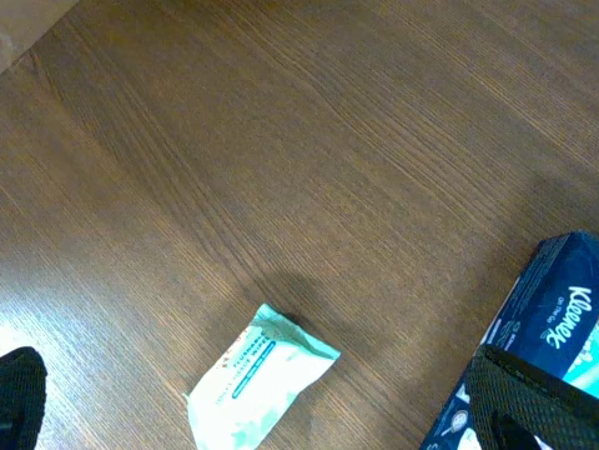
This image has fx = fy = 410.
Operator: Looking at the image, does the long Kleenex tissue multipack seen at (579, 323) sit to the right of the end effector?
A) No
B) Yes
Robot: B) Yes
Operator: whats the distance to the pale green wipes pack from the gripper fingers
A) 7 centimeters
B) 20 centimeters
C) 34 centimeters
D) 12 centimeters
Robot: B) 20 centimeters
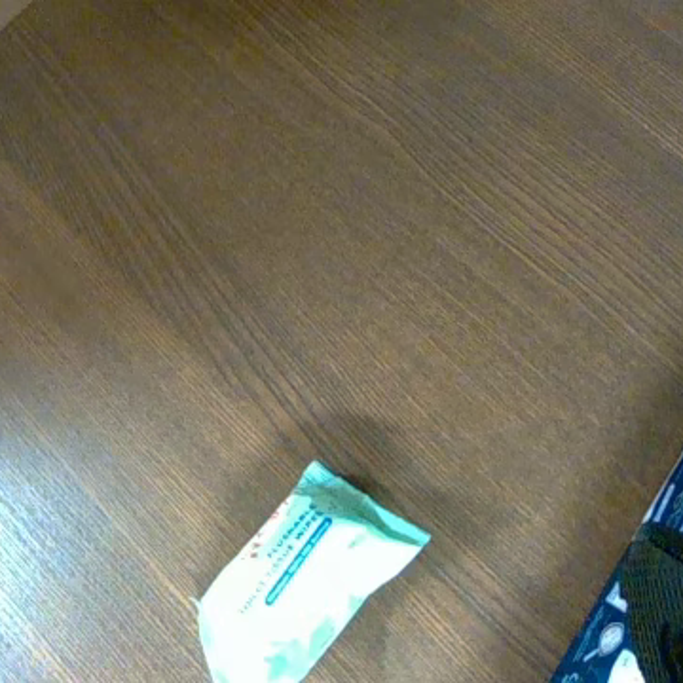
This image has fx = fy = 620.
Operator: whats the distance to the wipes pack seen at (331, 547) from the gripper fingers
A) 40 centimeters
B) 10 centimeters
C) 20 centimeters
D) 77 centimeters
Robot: C) 20 centimeters
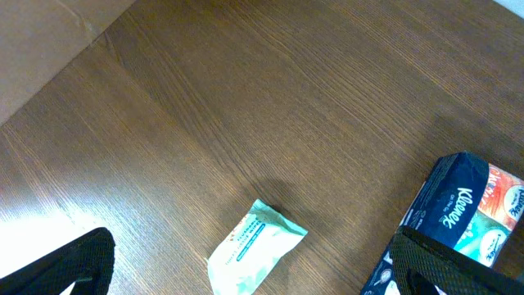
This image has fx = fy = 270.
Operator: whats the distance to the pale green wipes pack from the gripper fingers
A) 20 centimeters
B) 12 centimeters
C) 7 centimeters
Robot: A) 20 centimeters
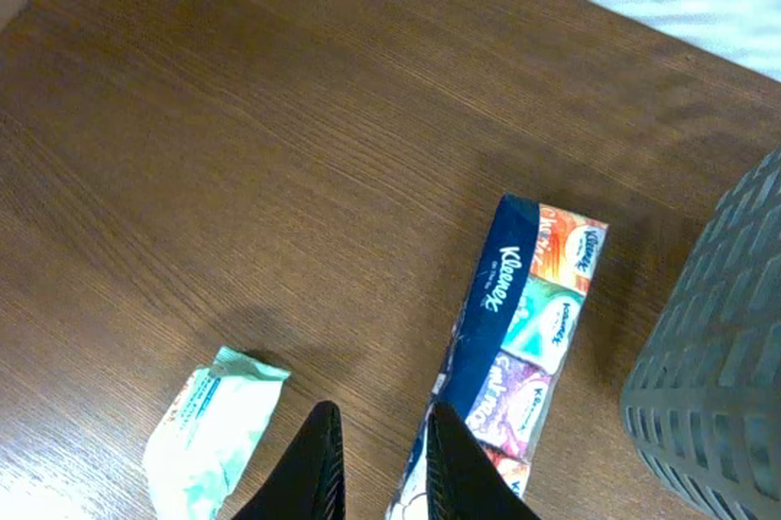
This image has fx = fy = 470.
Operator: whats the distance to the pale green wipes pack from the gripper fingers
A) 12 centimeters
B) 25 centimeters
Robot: B) 25 centimeters
